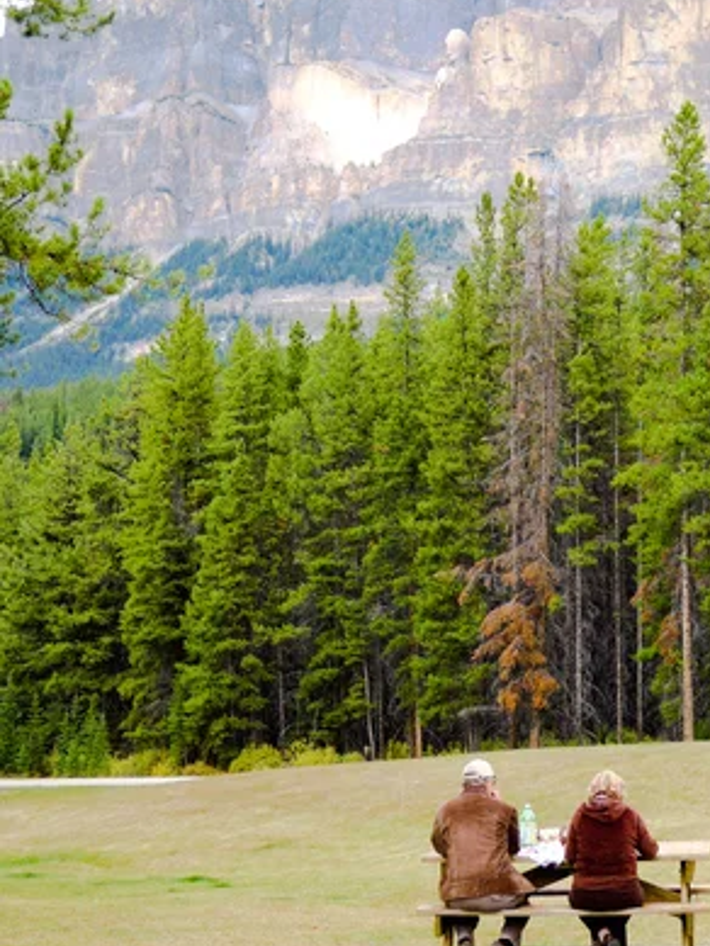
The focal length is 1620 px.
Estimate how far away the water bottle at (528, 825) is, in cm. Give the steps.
Edges: (527, 803), (529, 846)
Real span ≈ 34.6 cm
Apparent span = sqrt((529 - 527)^2 + (846 - 803)^2) = 43 px
Distance from the camera = focal length * real span / apparent span = 1620 * 34.6 / 43 = 1303.5 cm
